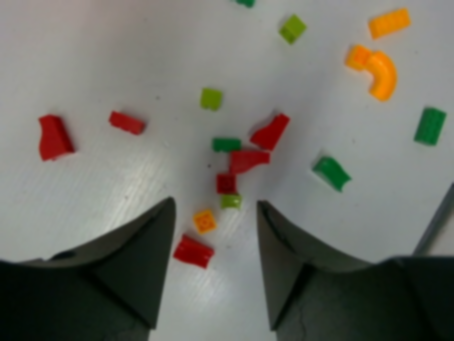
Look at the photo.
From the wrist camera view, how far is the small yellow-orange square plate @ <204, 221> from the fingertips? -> 3.6 inches
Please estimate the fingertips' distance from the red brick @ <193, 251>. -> 4.0 inches
